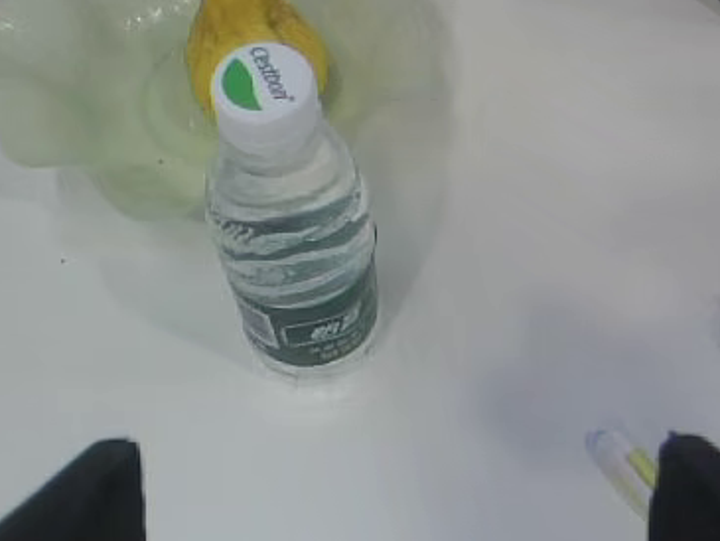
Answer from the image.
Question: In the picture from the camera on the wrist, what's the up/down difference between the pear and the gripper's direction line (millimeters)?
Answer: 15 mm up

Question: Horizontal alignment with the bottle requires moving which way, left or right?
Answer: left

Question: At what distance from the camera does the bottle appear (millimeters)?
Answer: 314 mm

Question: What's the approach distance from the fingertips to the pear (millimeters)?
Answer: 351 mm

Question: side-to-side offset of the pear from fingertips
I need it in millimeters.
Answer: 66 mm left

